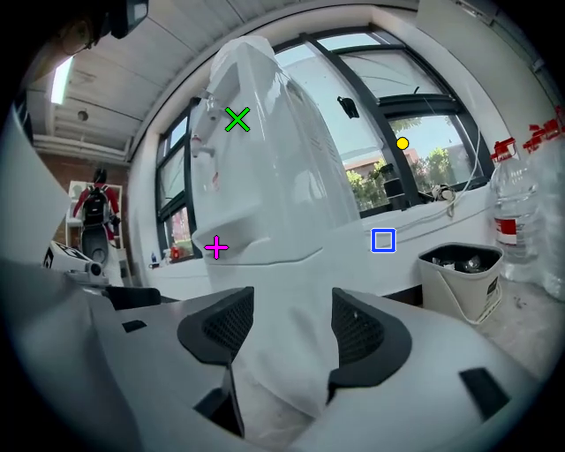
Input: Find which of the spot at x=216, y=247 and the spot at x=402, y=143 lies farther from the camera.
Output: Depth comparison of the spot at x=216, y=247 and the spot at x=402, y=143: the farther is the spot at x=402, y=143.
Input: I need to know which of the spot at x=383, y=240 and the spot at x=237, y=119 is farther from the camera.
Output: From the camera's viewpoint, the farther of the spot at x=383, y=240 and the spot at x=237, y=119 is the spot at x=383, y=240.
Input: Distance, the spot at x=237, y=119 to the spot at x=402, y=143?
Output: The actual distance between the spot at x=237, y=119 and the spot at x=402, y=143 is close to 95.9 cm.
